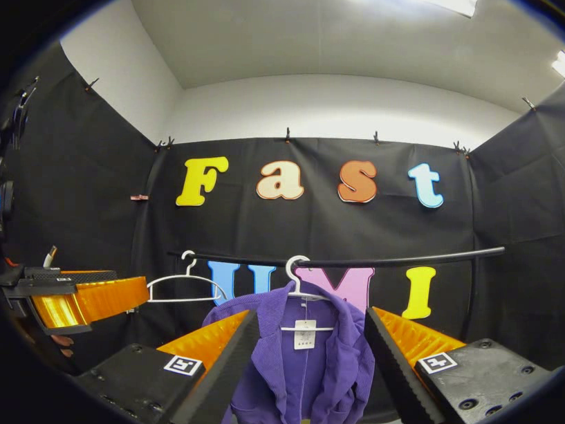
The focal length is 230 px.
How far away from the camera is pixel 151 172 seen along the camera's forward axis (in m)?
1.148

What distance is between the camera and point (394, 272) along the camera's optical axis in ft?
2.622

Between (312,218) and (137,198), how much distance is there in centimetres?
94.7

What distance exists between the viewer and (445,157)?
3.247 ft

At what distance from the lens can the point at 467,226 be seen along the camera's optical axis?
2.716ft

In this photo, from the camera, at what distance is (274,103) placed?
174.1 cm

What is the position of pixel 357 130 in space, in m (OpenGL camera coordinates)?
(0.569, 0.722, -1.530)

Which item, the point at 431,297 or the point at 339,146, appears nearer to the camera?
the point at 431,297

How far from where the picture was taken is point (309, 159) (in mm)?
1074

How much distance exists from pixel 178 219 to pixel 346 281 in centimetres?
84.8

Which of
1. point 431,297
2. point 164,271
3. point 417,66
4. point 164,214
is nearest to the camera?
point 431,297

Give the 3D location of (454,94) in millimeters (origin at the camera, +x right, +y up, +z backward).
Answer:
(1962, 1605, -1636)

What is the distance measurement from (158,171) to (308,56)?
1.787 m

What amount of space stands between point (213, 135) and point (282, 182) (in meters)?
1.031

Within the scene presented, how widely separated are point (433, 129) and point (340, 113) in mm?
858

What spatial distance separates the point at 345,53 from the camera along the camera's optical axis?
1.522 m

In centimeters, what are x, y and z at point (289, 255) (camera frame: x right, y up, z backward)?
(2.6, -20.5, -89.9)

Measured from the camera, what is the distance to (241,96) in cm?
184.2

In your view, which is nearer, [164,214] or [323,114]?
[164,214]

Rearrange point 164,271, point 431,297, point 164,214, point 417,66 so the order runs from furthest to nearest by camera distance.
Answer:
point 417,66 > point 164,214 > point 164,271 > point 431,297

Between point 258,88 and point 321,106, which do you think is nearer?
point 321,106

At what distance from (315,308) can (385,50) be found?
2.373 m

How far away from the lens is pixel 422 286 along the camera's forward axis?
75.5cm
